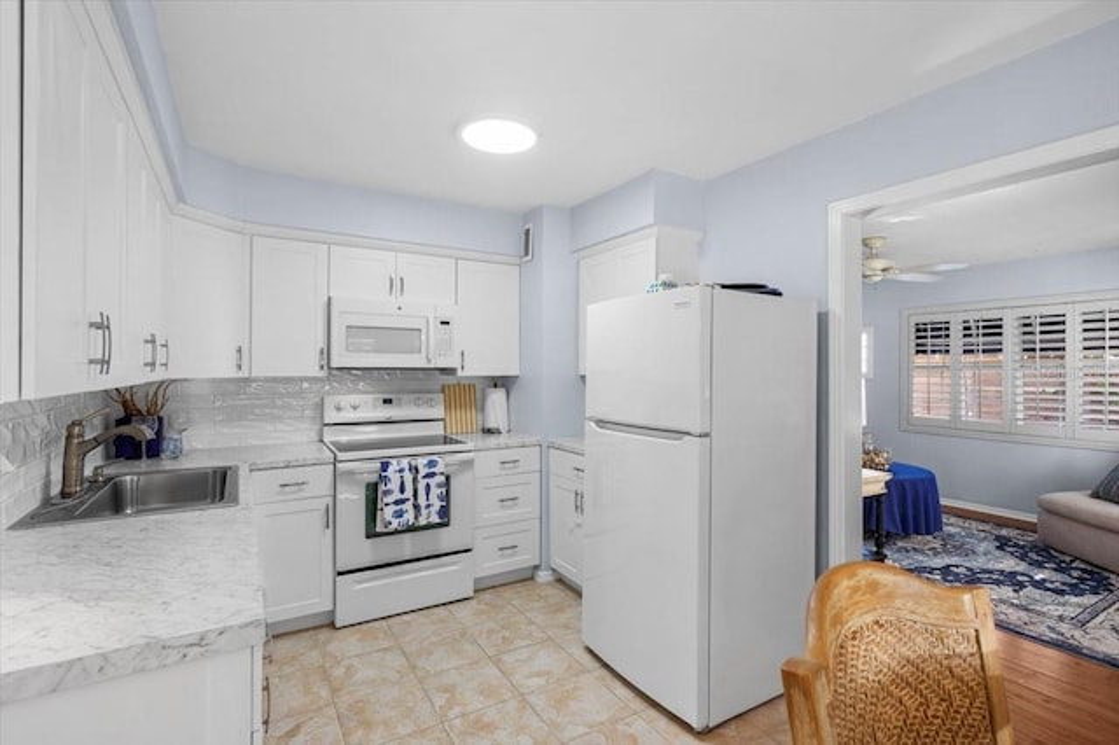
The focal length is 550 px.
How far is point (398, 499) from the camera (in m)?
2.959
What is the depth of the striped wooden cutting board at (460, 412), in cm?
391.2
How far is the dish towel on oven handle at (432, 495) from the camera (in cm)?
306.4
